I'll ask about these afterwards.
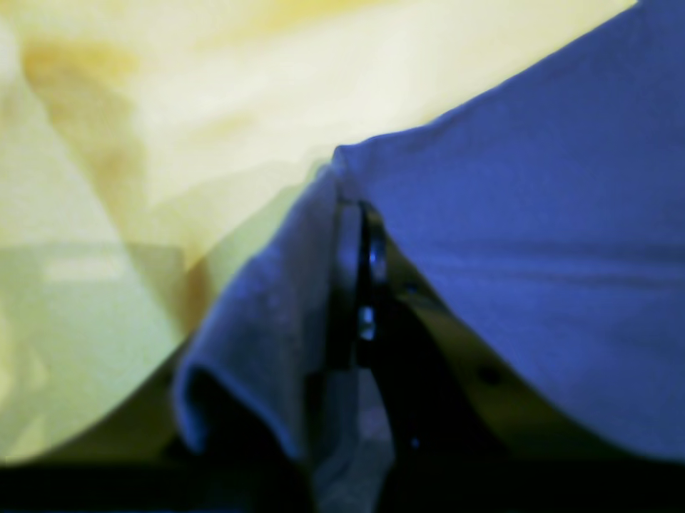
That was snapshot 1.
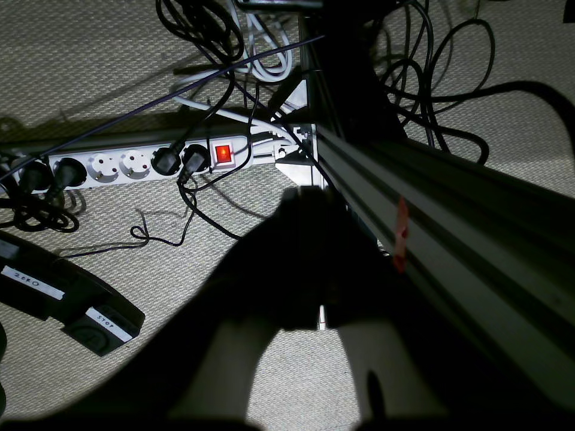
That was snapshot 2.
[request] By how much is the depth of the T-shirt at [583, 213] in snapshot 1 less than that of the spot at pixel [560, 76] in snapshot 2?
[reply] 17 in.
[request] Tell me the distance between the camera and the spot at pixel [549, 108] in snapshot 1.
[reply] About 6 in.
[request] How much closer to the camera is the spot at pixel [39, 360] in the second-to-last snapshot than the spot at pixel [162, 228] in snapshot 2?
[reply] 21 in.
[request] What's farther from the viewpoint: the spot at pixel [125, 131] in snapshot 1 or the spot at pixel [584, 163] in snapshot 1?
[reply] The spot at pixel [584, 163] in snapshot 1.
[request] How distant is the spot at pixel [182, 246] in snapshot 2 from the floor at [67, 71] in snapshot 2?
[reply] About 13 in.
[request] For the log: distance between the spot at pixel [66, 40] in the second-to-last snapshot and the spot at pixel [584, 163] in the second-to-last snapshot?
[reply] About 7 in.
